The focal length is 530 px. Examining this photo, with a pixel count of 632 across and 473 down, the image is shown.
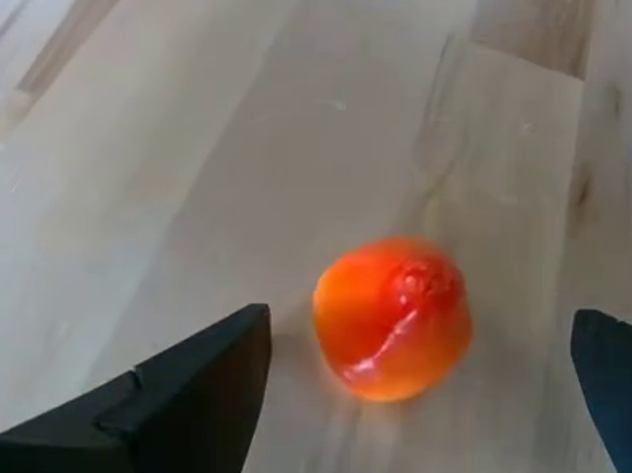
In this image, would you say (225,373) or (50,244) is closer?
(225,373)

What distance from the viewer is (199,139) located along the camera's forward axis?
0.128m

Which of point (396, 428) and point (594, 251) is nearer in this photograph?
point (396, 428)

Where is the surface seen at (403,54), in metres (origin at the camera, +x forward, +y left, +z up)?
(0.146, -0.025, 0.051)

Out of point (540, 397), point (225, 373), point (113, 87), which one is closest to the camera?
point (225, 373)

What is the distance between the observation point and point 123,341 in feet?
0.348

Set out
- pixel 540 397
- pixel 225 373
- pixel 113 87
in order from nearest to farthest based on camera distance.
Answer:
pixel 225 373
pixel 540 397
pixel 113 87

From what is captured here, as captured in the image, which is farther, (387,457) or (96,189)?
(96,189)

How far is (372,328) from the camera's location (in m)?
0.096

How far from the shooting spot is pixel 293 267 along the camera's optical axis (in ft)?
0.378

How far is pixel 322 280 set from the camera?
0.106 meters

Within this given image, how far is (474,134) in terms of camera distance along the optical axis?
0.135 meters

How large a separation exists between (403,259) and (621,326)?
0.137 ft

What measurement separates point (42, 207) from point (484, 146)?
0.342 feet

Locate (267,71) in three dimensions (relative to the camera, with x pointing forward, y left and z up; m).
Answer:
(0.139, 0.012, 0.043)

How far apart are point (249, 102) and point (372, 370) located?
75mm

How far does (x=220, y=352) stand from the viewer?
0.084 m

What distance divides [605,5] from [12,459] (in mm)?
193

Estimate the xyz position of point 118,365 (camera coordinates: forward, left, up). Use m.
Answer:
(0.104, 0.037, -0.025)

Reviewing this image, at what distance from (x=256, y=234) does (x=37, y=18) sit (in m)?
0.082

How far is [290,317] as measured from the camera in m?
0.110

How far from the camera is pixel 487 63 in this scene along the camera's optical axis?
147mm

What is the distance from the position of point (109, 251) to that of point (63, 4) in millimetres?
73
